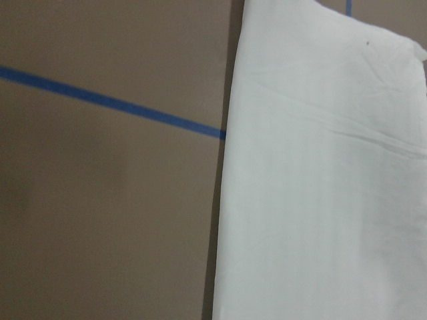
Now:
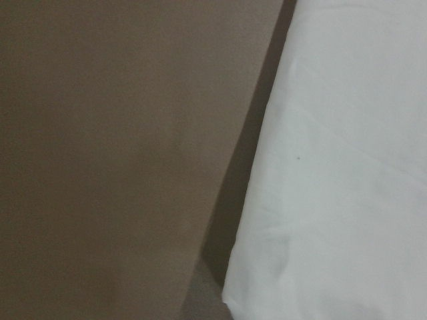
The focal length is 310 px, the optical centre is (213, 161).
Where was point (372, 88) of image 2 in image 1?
[282, 282]
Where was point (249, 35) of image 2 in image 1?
[191, 286]
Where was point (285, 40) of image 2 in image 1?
[216, 280]
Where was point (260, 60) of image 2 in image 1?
[201, 299]
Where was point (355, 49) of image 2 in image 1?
[265, 261]
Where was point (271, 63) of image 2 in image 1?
[209, 298]
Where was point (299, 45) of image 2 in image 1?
[226, 279]
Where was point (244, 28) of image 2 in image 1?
[187, 283]
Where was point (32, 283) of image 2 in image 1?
out of view
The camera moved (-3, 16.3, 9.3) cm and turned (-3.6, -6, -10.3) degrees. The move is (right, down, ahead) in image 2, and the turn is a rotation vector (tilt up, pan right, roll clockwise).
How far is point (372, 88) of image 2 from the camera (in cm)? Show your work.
Match in image 1: (282, 282)
Lens distortion: small
Corrected for the turn = (282, 282) rotated by (3.6, 6, 10.3) degrees = (293, 276)
Disparity in y = 276 - 88 = 188 px
Pixels from centre = 276 - 161 = 115 px
Depth = (focal length × move down - pixels from centre × move ahead) / disparity = (310 × 16.3 - 115 × 9.3) / 188 = (5053 - 1069.5) / 188 = 3983.5 / 188 = 21.2 cm
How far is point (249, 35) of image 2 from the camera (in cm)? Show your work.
Match in image 1: (191, 286)
Lens distortion: small
Corrected for the turn = (191, 286) rotated by (3.6, 6, 10.3) degrees = (204, 260)
Disparity in y = 260 - 35 = 225 px
Pixels from centre = 260 - 161 = 99 px
Depth = (focal length × move down - pixels from centre × move ahead) / disparity = (310 × 16.3 - 99 × 9.3) / 225 = (5053 - 920.7) / 225 = 4132.3 / 225 = 18.4 cm
